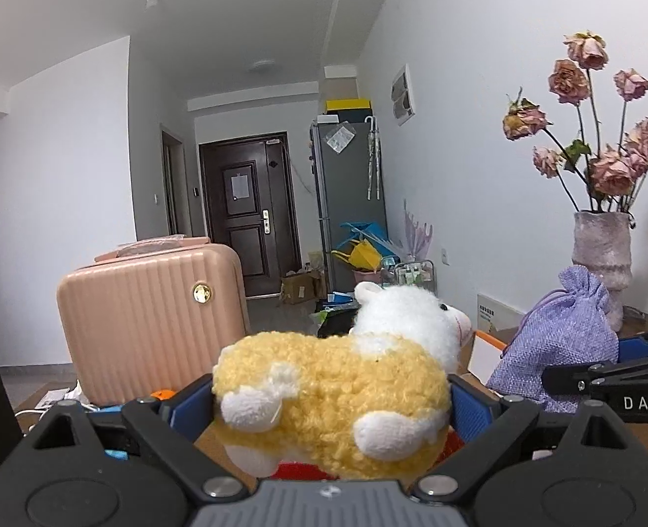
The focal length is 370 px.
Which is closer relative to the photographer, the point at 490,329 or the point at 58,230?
the point at 490,329

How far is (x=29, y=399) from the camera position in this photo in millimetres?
534

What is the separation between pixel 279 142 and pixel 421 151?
9.574ft

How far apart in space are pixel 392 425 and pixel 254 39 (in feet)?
11.60

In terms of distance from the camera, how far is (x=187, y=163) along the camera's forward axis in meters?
4.01

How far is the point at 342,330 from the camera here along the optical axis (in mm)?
1316

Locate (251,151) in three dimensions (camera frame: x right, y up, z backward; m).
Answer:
(-0.939, 1.460, -4.599)

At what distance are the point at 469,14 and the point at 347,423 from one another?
64.93 inches

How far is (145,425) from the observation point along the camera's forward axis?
0.08 meters

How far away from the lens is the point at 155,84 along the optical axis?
9.661 feet

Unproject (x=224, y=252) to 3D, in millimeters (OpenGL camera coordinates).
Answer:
(-143, 17, -519)

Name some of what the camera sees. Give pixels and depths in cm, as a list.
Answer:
- plush alpaca [334,393]: 11.6 cm

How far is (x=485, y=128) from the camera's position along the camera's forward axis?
4.360ft

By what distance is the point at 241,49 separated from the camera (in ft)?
9.98

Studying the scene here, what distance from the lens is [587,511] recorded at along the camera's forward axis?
3.9 centimetres

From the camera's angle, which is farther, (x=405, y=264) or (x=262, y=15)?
(x=262, y=15)

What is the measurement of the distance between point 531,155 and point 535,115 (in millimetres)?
778
